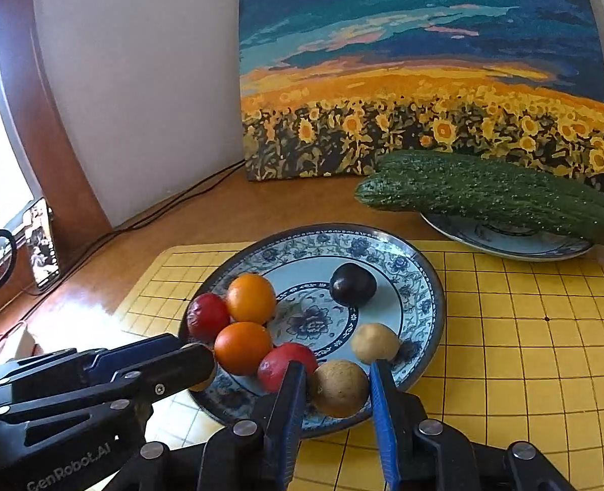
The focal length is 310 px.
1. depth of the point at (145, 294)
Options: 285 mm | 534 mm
285 mm
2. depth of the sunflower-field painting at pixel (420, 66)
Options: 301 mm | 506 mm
301 mm
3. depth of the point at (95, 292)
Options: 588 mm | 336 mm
336 mm
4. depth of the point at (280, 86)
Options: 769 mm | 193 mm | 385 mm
385 mm
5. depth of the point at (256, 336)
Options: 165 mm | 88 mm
165 mm
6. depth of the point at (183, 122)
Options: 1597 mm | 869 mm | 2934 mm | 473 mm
473 mm
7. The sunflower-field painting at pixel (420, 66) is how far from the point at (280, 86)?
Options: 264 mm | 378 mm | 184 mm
184 mm
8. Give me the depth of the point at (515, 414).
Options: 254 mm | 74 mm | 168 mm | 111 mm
111 mm
